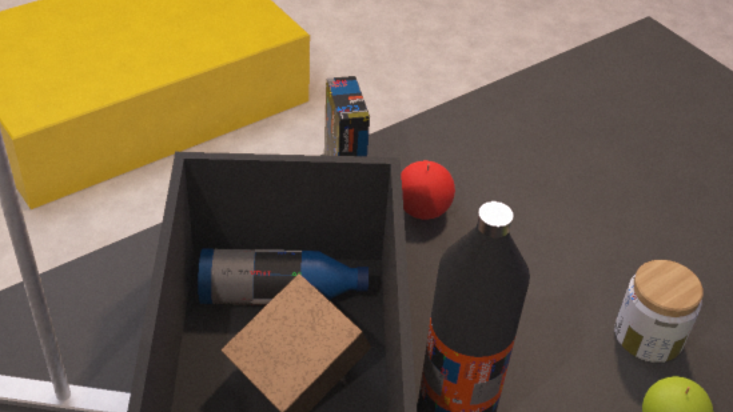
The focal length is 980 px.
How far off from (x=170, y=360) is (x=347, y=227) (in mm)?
277

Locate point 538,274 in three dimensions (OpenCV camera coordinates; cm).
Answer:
(22.1, 8.7, 125.2)

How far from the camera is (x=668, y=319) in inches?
43.43

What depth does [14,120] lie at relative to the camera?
223.8 cm

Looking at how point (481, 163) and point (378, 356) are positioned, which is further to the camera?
point (481, 163)

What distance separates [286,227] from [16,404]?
36.3 cm

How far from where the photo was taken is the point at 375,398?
1.103 metres

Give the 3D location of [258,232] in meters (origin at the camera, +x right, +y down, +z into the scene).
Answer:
(-0.133, 0.033, 1.211)

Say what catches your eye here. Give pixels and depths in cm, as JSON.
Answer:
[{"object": "bottle", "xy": [271, 275], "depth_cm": 114.6}, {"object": "box", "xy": [297, 348], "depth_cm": 105.5}]

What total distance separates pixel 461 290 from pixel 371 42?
209.6 cm

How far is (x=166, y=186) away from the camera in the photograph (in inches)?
96.12

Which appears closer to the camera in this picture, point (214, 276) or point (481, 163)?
point (214, 276)

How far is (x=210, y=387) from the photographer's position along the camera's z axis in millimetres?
1102

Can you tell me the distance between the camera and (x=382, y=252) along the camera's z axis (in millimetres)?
1241

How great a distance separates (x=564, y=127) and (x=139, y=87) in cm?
123.1

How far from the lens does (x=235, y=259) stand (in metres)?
1.152

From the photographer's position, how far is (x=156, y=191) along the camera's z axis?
2426mm
